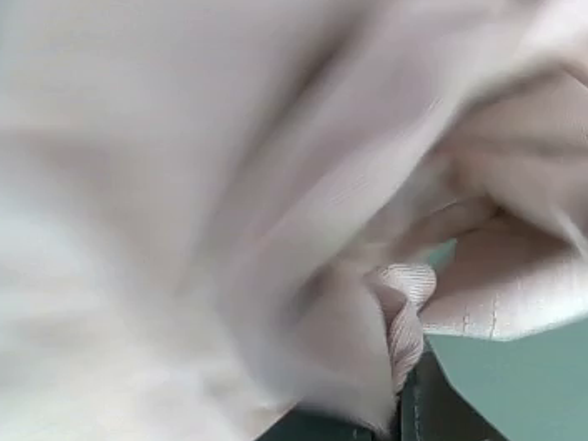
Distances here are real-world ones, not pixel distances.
From the spot at pixel <15, 158> to the spot at pixel <558, 435> it is 21.0 cm.
The depth at the spot at pixel <503, 330> is 16.5 cm.
In this image, the depth of the spot at pixel <362, 37> is roughly 17.4 cm.
